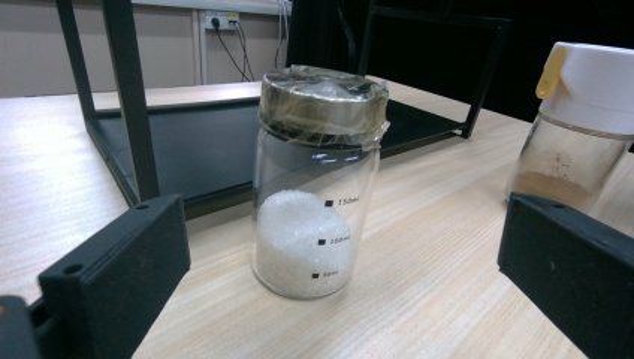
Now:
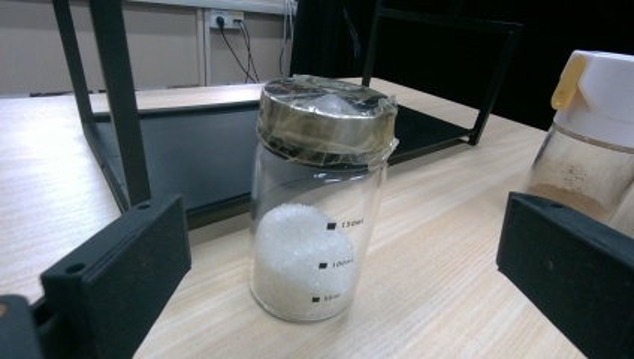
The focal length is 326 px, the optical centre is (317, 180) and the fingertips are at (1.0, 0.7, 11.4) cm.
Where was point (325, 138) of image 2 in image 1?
[322, 119]
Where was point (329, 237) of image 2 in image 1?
[327, 219]
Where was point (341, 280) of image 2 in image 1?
[339, 257]
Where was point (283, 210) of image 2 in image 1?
[283, 195]
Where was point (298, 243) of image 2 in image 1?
[298, 224]
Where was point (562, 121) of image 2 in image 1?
[547, 110]
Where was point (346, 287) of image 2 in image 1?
[343, 265]
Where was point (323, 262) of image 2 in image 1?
[322, 239]
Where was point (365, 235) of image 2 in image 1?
[360, 217]
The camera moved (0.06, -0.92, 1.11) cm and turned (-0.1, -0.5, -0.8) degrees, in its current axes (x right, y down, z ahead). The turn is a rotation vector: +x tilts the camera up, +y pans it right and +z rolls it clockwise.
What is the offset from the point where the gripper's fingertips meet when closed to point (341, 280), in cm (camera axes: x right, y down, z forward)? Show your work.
In image 1: (339, 257)
Lens distortion: small
With the camera's turn undone = (339, 257) rotated by (0.1, 0.5, 0.8) degrees = (341, 257)
Parallax in y = 257 - 280 = -23 px
Pixels from centre = 257 - 180 = 77 px
Depth = (focal length · move down - pixels from centre · move ahead) / parallax = (326 · (-0.92) - 77 · 1.11) / (-23) = (-299.92 - 85.47) / (-23) = -385.39 / (-23) = 16.8 cm
Right of the camera = (x - centre x) · depth / focal length = (341 - 317) · 16.8 / 326 = 1.2 cm
Down from the camera = (y - centre y) · depth / focal length = (280 - 180) · 16.8 / 326 = 5.2 cm
Offset = (right, down, depth) - fingertips = (1.2, 5.2, 16.8) - (1.0, 0.7, 11.4) = (0.2, 4.5, 5.4) cm
Between the fingers? no
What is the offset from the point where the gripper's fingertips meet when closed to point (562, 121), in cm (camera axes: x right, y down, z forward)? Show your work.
In image 1: (547, 110)
Lens distortion: small
With the camera's turn undone = (547, 110) rotated by (0.1, 0.5, 0.8) degrees = (552, 112)
Parallax in x = 552 - 562 = -10 px
Pixels from centre = 552 - 317 = 235 px
Depth = (focal length · move right - pixels from centre · move ahead) / parallax = (326 · 0.06 - 235 · 1.11) / (-10) = (19.56 - 260.85) / (-10) = -241.29 / (-10) = 24.1 cm
Right of the camera ≈ 18.4 cm
Down from the camera ≈ -4.4 cm
Offset = (right, down, depth) - fingertips = (18.4, -4.4, 24.1) - (1.0, 0.7, 11.4) = (17.4, -5.1, 12.7) cm
Between the fingers? no
